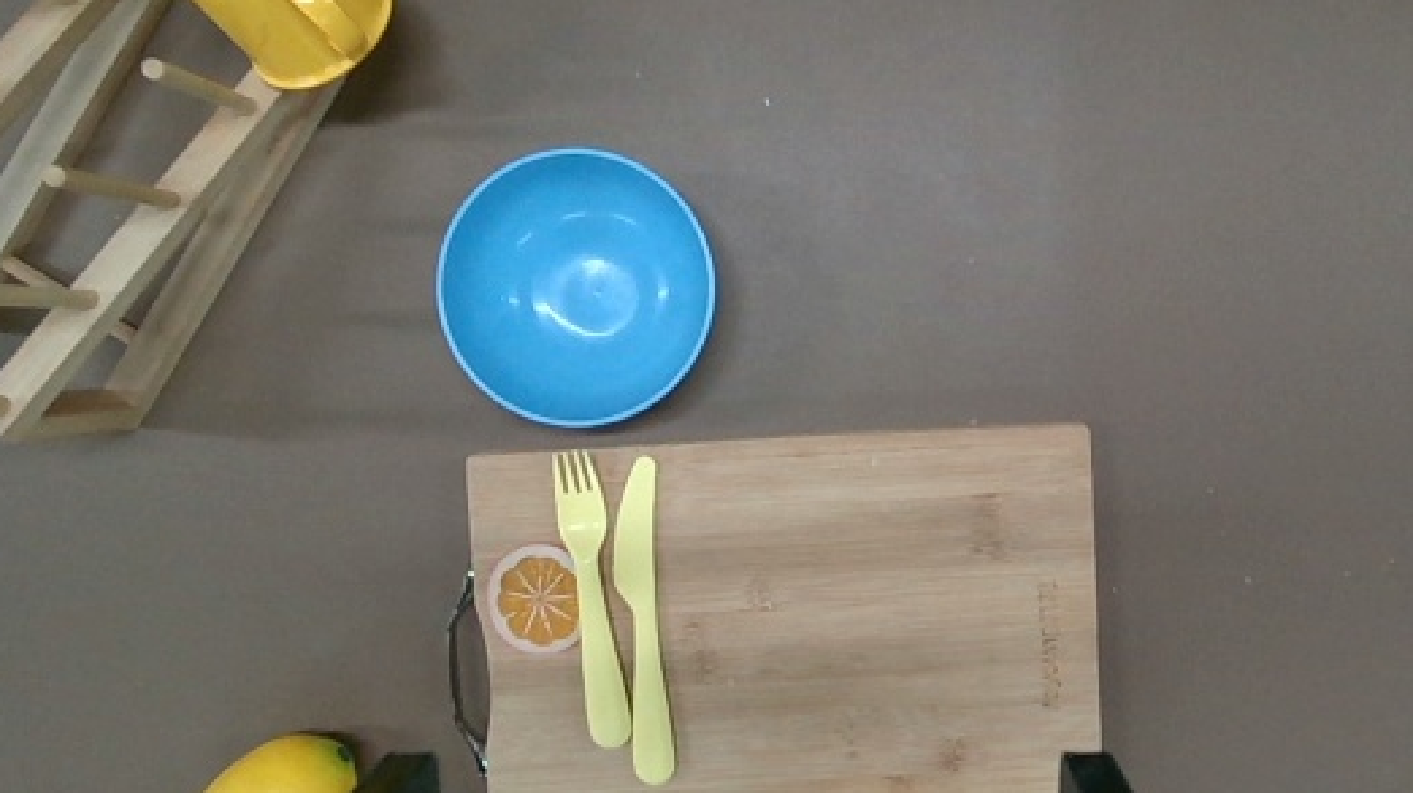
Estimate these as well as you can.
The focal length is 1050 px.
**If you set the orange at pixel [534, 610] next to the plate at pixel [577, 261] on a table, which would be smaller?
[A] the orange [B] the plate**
A

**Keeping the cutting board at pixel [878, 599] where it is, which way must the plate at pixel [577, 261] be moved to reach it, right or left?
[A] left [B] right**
B

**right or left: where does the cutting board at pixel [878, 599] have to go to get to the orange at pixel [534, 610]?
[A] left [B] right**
A

